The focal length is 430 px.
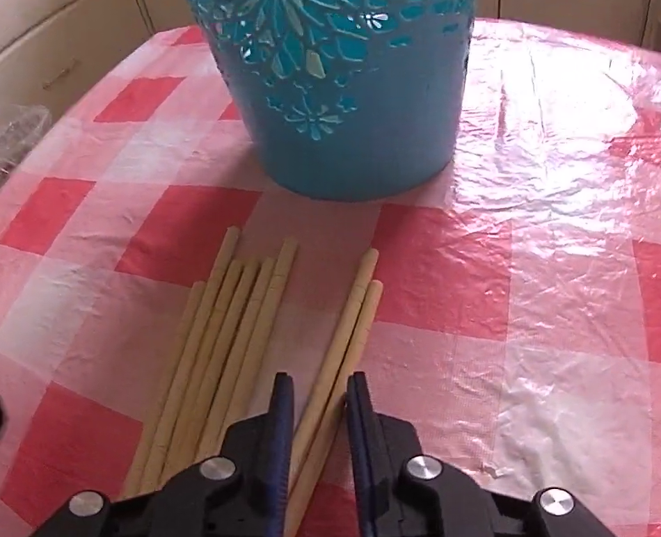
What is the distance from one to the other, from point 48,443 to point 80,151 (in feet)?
0.643

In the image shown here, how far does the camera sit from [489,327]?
0.137m

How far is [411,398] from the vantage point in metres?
0.126

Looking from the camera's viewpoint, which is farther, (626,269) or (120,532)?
(626,269)

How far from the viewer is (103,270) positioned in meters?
0.177

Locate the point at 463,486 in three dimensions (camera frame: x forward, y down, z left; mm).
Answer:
(71, 42, -26)

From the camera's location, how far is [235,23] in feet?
0.396

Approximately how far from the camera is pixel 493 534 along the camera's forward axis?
0.059 metres

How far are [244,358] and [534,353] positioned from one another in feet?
0.321

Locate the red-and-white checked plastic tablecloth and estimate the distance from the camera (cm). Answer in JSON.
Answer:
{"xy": [635, 305], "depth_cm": 13.1}

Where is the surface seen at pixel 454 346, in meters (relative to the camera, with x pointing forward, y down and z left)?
(0.135, 0.025, -0.041)

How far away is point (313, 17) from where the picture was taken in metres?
0.112

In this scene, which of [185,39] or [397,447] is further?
[185,39]

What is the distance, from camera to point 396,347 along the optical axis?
138mm

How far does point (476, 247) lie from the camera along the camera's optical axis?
0.517 ft

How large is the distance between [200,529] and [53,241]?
0.194 m

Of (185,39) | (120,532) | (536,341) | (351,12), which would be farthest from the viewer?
(185,39)

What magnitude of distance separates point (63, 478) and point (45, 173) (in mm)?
205
